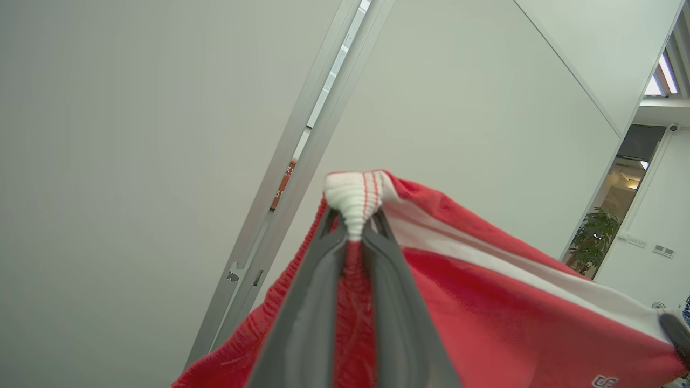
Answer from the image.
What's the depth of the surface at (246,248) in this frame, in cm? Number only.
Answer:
48.6
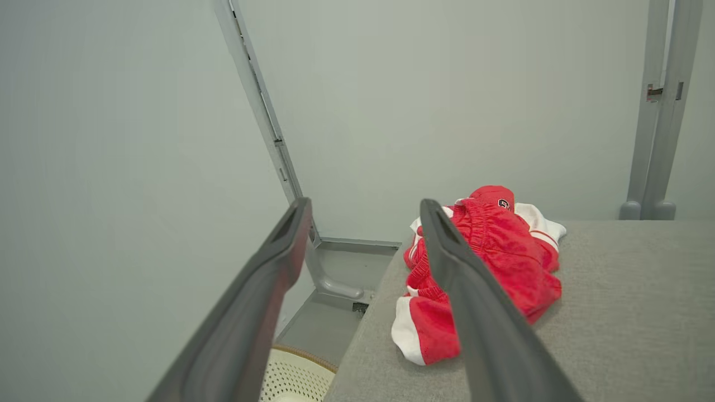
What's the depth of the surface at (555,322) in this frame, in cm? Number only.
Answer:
26.6
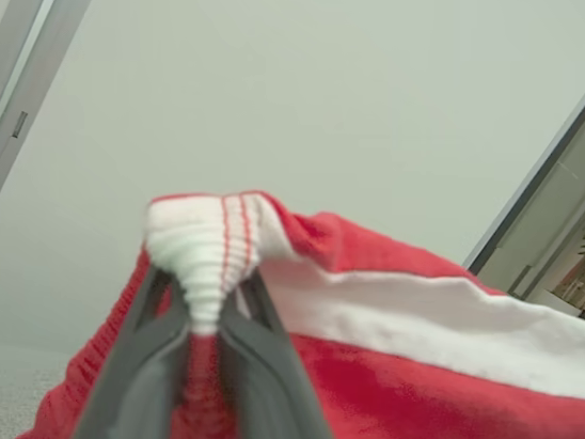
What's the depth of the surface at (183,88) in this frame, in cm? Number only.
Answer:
69.9
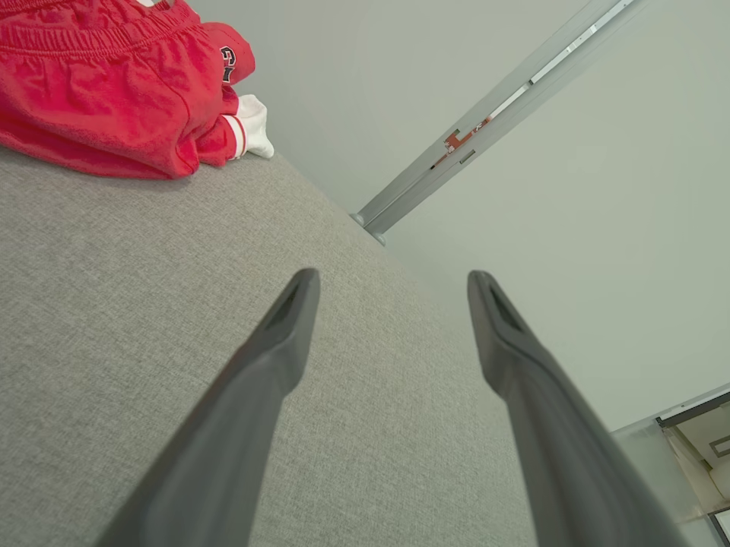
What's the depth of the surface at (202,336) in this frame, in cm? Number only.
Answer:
22.3
